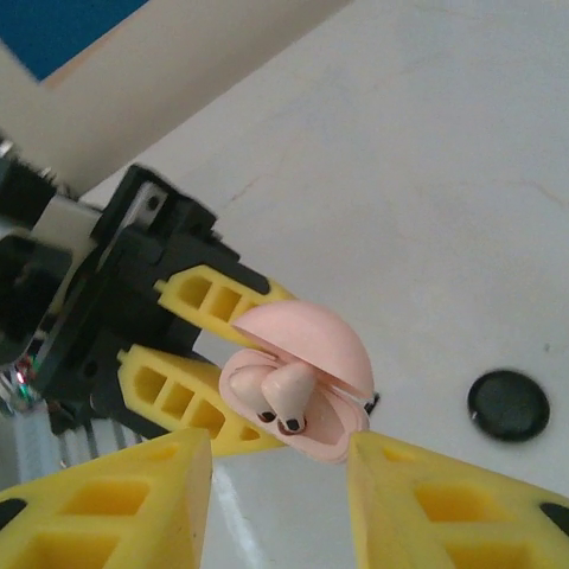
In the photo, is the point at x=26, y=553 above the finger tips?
no

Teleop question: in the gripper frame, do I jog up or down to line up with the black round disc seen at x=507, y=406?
down

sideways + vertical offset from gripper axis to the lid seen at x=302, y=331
right 0.006 meters, up 0.004 meters

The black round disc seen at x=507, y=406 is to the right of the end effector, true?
yes

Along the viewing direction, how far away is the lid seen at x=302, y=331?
0.127 meters

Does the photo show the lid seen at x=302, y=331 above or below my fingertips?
above

